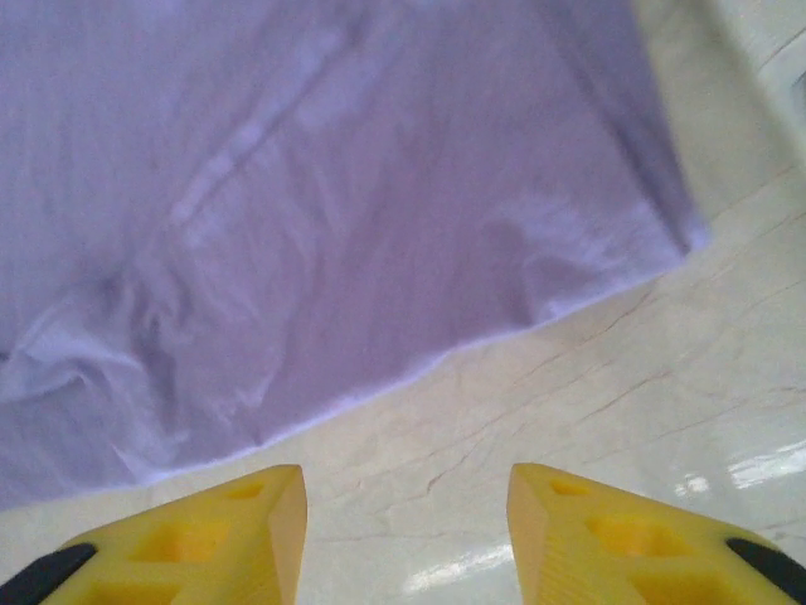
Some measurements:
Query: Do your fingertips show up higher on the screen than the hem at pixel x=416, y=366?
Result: no
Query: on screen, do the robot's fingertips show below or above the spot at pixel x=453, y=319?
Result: below
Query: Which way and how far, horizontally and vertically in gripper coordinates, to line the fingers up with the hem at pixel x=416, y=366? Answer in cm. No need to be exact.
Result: right: 1 centimeter, down: 5 centimeters
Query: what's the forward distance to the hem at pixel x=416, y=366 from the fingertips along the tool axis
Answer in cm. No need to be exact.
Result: 11 centimeters
